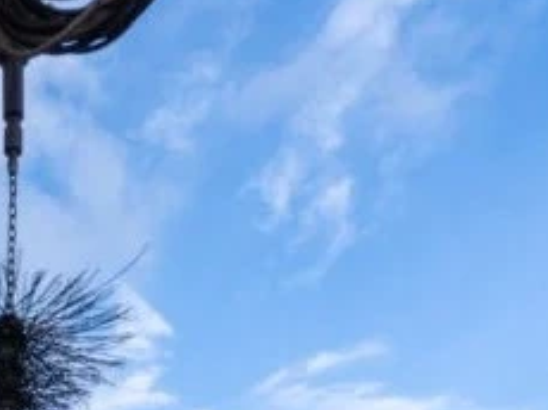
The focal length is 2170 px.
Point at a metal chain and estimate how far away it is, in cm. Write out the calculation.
Pixel: (10, 237)
Endpoints: (10, 311), (13, 158)
Size in pixels = √((13 - 10)² + (311 - 158)²) = 153 px
Real size ≈ 25.1 cm
Depth = focal length × real size / size in pixels = 2170 × 25.1 / 153 = 356.0 cm
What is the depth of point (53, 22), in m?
3.60
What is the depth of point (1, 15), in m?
3.59
